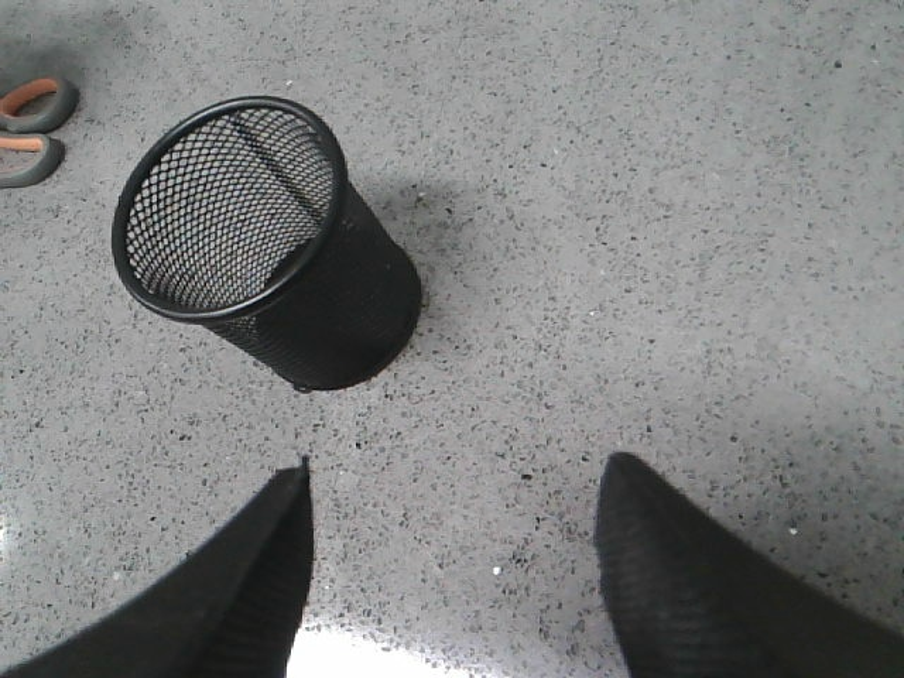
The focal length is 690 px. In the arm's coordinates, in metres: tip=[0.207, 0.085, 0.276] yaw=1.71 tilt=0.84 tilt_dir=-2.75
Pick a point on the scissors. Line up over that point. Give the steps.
Scissors: at (23, 130)
Spot straight below the gripper: (580, 585)
Gap right in the image ≈ -0.306 m
Gap up in the image ≈ 0.274 m
Image right, in the arm's axes = (cos(yaw), sin(yaw)) = (cos(1.71), sin(1.71)) = (-0.139, 0.990)
Image up, in the arm's axes = (-sin(yaw), cos(yaw)) = (-0.990, -0.139)
Move = gap right × image right + gap up × image up = -0.306 × (-0.139, 0.990) + 0.274 × (-0.990, -0.139) = (-0.229, -0.341) m
New position = tip + move = (0.207, 0.085) + (-0.229, -0.341) = (-0.022, -0.256) m
Length of the move = √((-0.229)² + (-0.341)²) = 0.411 m
Lined up before moving (within 0.02 m)? 0.411 ≥ 0.02, so no
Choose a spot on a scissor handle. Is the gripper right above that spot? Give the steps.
Scissor handle: at (51, 116)
Spot straight below the gripper: (580, 585)
Gap right in the image ≈ -0.284 m
Gap up in the image ≈ 0.277 m
Image right, in the arm's axes = (cos(yaw), sin(yaw)) = (cos(1.71), sin(1.71)) = (-0.139, 0.990)
Image up, in the arm's axes = (-sin(yaw), cos(yaw)) = (-0.990, -0.139)
Move = gap right × image right + gap up × image up = -0.284 × (-0.139, 0.990) + 0.277 × (-0.990, -0.139) = (-0.235, -0.320) m
New position = tip + move = (0.207, 0.085) + (-0.235, -0.320) = (-0.028, -0.235) m
Length of the move = √((-0.235)² + (-0.320)²) = 0.397 m
Lined up (within 0.02 m)? 0.397 ≥ 0.02, so no
